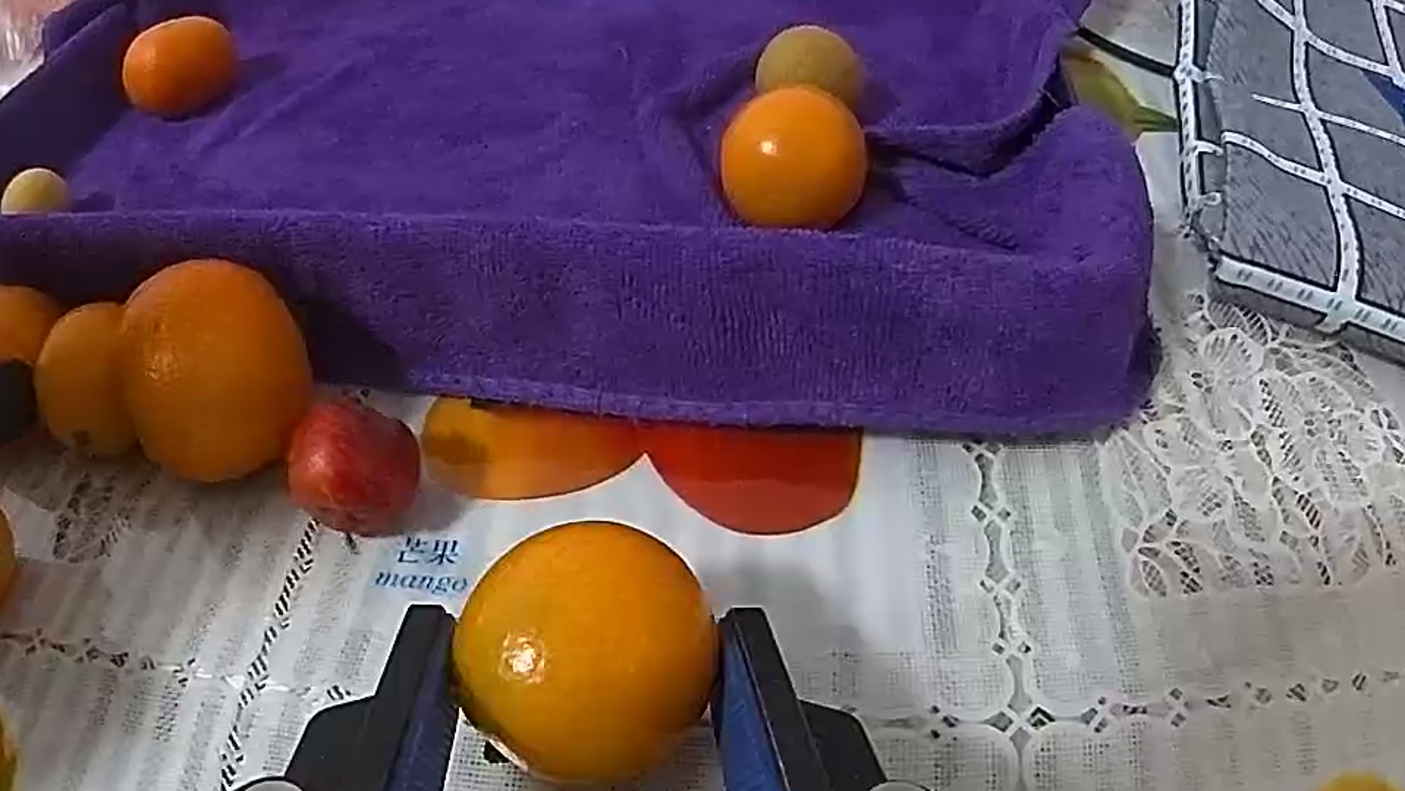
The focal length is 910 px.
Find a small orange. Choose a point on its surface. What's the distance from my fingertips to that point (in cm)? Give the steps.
Where the fingertips would meet: at (592, 651), depth ≈ 12.9 cm
Small orange: at (791, 148), depth ≈ 17.5 cm
Forward = object depth - fingertip depth = 17.5 - 12.9 = 4.6 cm
Right of the fingertips ≈ 4.1 cm
Down from the fingertips ≈ -8.8 cm
Distance = √(forward² + right² + down²) = √(4.6² + 4.1² + (-8.8)²) = 10.7 cm
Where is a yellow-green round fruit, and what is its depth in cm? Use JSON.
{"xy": [807, 56], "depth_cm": 20.9}
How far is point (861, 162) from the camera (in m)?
0.178
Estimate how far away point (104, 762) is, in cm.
13.4
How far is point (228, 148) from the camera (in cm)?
26.2
